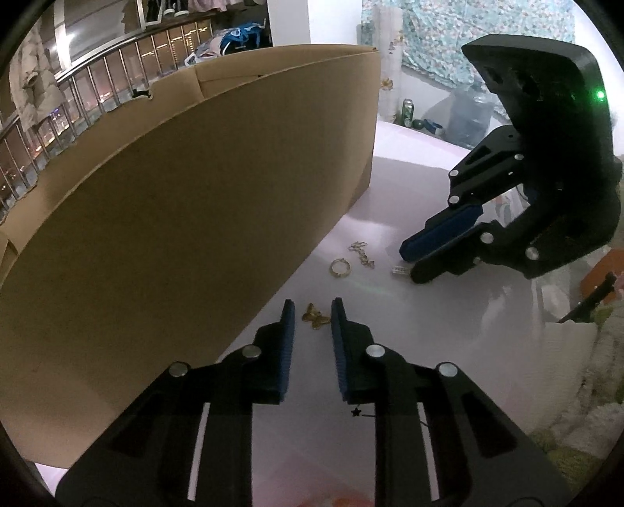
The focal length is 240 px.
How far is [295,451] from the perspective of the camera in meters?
0.085

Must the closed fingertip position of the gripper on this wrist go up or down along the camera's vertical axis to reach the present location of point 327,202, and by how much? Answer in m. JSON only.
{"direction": "up", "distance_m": 0.062}

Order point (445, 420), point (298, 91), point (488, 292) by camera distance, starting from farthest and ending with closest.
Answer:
point (488, 292) > point (298, 91) > point (445, 420)

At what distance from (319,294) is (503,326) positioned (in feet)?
0.409

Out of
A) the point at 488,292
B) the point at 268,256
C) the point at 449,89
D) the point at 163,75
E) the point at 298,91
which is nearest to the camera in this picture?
the point at 298,91

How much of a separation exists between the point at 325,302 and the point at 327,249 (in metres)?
0.038

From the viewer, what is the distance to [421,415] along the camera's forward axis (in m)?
0.091

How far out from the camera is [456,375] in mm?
60

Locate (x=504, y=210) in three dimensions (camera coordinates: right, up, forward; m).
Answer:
(0.183, 0.038, 0.175)

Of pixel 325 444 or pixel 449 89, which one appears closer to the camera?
pixel 325 444

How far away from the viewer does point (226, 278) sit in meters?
0.088

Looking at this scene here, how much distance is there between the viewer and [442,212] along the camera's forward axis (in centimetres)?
13.4

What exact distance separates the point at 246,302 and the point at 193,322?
3.3 centimetres

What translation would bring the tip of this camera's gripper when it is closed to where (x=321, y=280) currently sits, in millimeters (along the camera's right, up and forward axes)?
(5, 16, 14)

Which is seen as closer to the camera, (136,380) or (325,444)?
(136,380)

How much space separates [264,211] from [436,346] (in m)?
0.114

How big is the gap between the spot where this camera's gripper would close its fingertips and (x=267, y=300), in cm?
2.7

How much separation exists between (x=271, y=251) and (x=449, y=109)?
165.6 cm

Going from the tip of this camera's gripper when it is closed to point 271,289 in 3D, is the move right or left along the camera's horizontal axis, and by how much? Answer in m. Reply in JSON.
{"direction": "left", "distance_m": 0.023}

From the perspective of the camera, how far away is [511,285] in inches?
5.11

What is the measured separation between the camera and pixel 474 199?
121 millimetres

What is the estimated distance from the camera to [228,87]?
7.58 inches

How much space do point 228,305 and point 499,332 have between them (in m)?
0.158

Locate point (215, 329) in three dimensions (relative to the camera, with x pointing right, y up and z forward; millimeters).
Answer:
(-44, -36, 97)

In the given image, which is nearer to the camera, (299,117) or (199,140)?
(199,140)

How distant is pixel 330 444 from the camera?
0.087 metres

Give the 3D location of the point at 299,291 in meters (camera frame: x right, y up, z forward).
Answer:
(-0.008, -0.025, 0.140)
